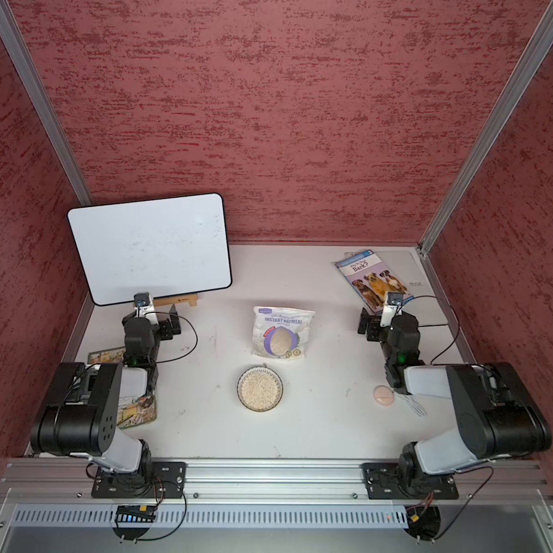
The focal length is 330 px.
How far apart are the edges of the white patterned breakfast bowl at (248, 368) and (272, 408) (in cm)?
11.4
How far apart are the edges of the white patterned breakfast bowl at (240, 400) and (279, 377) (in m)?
0.117
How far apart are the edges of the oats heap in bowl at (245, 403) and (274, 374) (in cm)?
10.5
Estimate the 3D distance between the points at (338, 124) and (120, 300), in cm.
80.1
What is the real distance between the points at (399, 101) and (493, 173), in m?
0.342
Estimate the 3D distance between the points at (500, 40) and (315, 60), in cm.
42.6
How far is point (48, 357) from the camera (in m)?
0.921
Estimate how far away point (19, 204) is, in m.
0.805
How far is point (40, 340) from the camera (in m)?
0.889
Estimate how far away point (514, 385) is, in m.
0.491
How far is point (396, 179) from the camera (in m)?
1.059
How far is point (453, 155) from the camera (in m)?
1.001
